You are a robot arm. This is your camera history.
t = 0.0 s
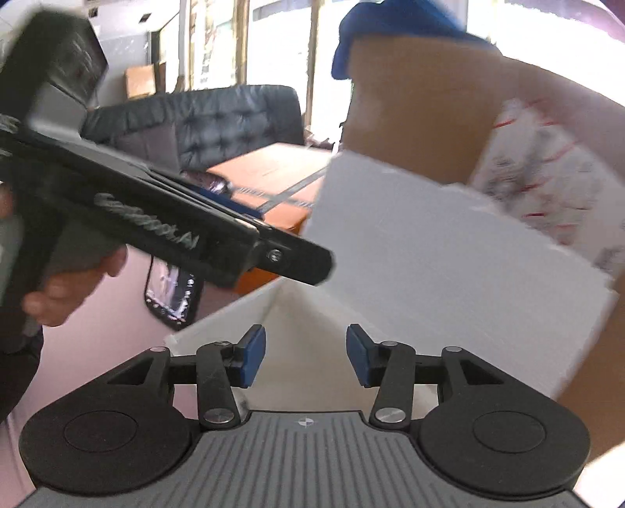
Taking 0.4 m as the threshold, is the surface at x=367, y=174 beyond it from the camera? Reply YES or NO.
NO
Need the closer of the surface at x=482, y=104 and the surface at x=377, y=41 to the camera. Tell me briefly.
The surface at x=482, y=104 is closer to the camera.
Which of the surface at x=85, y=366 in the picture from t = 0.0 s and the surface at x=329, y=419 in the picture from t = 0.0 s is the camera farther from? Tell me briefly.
The surface at x=85, y=366 in the picture from t = 0.0 s, I'd say.
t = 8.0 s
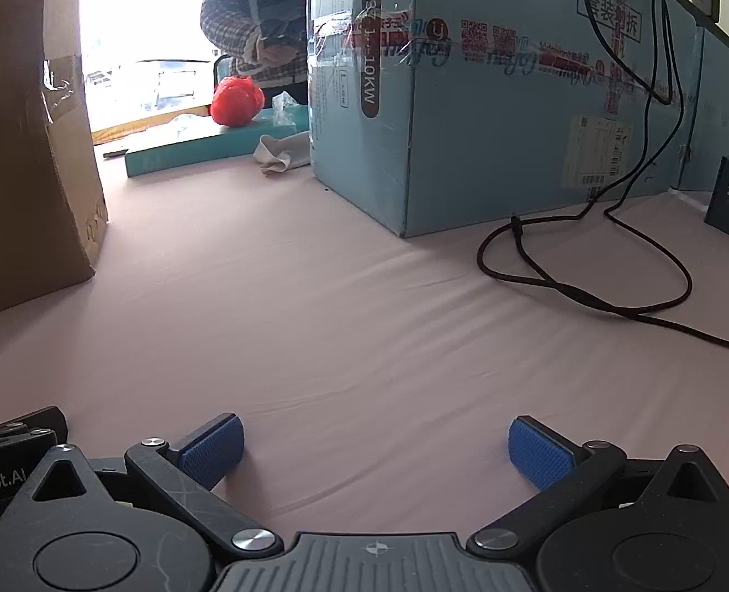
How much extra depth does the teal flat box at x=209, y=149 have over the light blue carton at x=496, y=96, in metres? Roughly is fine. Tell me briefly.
Estimated 0.23 m.
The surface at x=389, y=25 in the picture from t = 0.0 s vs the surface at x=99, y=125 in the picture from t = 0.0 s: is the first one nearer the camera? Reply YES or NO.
YES
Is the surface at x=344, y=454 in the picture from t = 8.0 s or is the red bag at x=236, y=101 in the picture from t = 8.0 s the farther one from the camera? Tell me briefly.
The more distant is the red bag at x=236, y=101 in the picture from t = 8.0 s.
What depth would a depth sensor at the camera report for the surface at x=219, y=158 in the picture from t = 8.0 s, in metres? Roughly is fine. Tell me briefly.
It's 0.51 m away.
